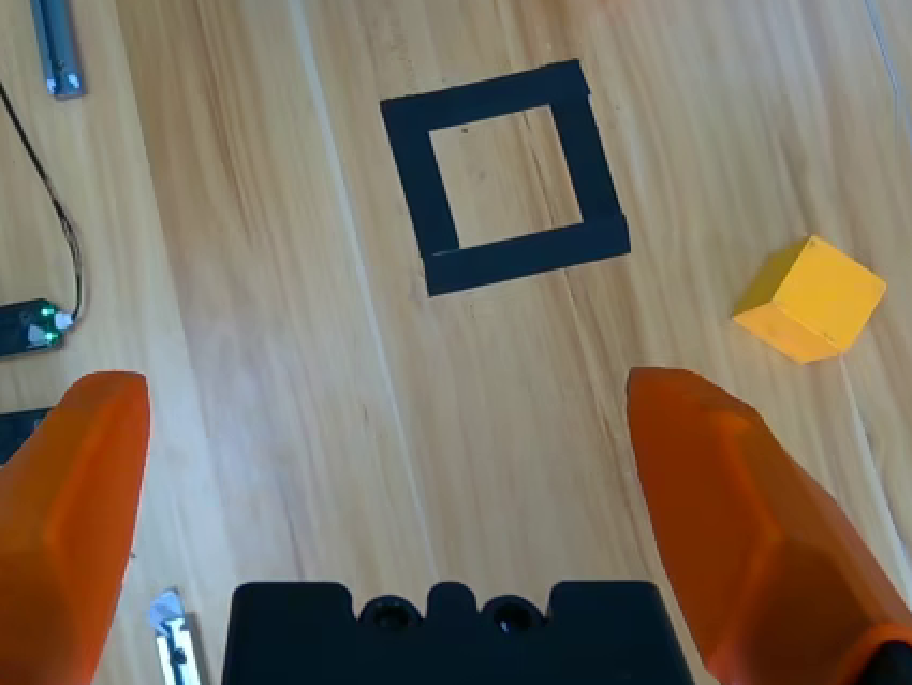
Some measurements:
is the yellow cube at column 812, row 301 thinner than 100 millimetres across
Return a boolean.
true
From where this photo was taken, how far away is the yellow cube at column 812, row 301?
The camera is 36.9 centimetres from the yellow cube at column 812, row 301.
